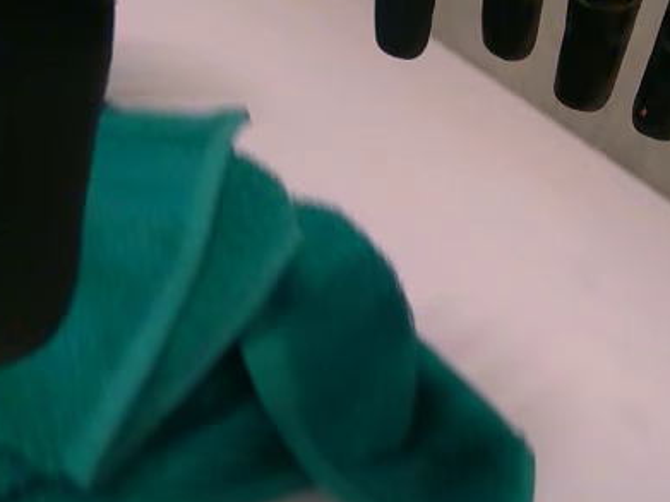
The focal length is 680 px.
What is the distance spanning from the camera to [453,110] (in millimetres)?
625

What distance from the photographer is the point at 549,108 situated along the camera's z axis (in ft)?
2.273

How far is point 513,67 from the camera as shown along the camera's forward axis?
711 millimetres

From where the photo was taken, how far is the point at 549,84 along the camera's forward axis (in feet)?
2.261

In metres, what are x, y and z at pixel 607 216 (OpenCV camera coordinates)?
(0.230, -0.029, 0.556)

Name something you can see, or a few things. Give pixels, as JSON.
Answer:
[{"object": "bunched towel", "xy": [184, 374]}]

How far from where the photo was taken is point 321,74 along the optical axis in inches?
23.46

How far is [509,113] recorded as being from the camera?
0.666 metres

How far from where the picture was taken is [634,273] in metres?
0.501

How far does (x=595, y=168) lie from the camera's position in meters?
0.626
